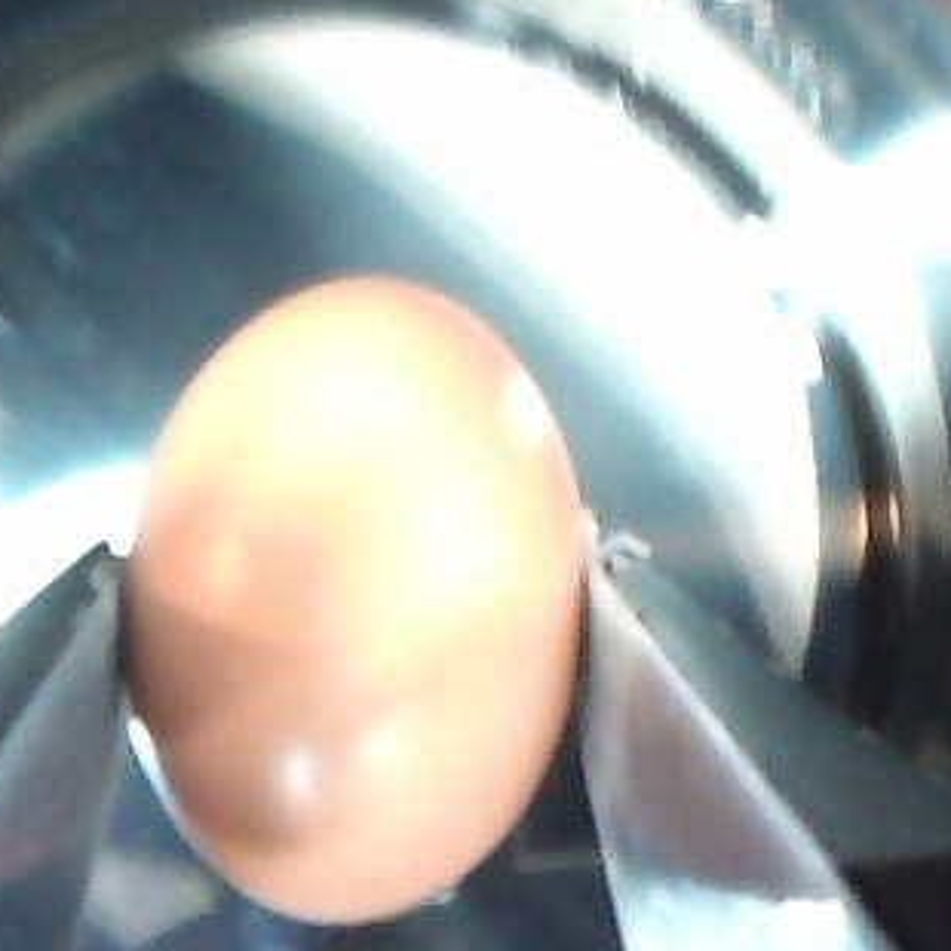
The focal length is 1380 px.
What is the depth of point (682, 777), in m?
0.107
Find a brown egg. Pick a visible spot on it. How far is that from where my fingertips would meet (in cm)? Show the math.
Where the fingertips would meet: at (370, 575), depth ≈ 13.4 cm
Brown egg: at (357, 581), depth ≈ 10.9 cm
Ahead = object depth − fingertip depth = 10.9 − 13.4 = -2.5 cm
Right of the fingertips ≈ -0.1 cm
Down from the fingertips ≈ -0.4 cm
Straight-line distance = √(ahead² + right² + down²) = √((-2.5)² + (-0.1)² + (-0.4)²) = 2.5 cm
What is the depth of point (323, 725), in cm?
10.7
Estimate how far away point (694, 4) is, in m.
0.171
